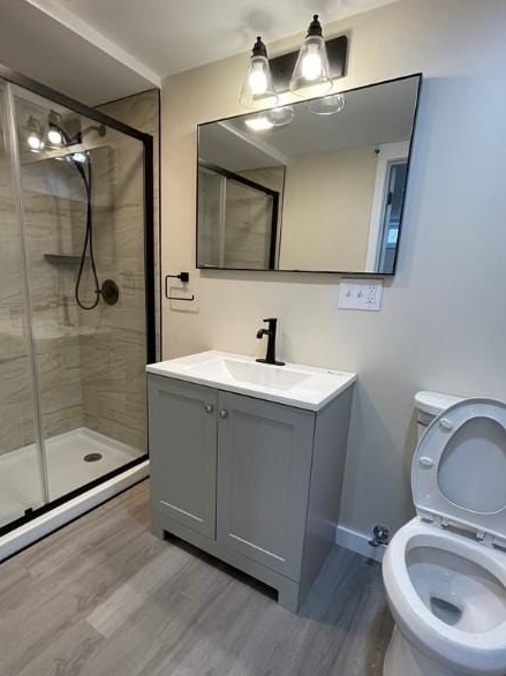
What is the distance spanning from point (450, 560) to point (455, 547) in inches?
2.5

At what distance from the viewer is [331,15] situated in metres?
1.49

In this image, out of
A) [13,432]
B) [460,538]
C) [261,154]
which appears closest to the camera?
[460,538]

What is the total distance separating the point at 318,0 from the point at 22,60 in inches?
56.8

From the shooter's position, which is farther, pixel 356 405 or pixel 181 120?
pixel 181 120

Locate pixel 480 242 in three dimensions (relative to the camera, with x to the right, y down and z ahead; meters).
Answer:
(0.82, -0.33, 1.32)

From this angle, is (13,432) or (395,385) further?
(13,432)

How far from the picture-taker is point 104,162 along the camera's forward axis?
7.48ft

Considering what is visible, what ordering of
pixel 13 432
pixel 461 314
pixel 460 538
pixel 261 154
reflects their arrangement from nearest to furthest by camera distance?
pixel 460 538, pixel 461 314, pixel 261 154, pixel 13 432

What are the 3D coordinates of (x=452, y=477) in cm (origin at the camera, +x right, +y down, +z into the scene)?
(69, 49, 121)

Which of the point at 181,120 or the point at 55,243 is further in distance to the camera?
the point at 55,243

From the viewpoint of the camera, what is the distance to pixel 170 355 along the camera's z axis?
2209 millimetres

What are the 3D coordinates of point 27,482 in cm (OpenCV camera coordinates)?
(-133, 86, 200)

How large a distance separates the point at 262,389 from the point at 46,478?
4.90ft

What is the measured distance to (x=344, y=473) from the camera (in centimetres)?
165

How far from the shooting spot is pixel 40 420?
6.90 feet

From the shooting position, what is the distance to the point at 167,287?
215cm

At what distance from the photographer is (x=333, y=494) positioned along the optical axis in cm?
154

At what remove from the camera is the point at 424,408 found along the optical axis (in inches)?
52.3

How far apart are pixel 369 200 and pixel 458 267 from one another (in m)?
0.44

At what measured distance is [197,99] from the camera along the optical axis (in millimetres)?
1903

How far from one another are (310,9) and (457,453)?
1.75 meters

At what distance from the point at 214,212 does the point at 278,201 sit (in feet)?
1.26
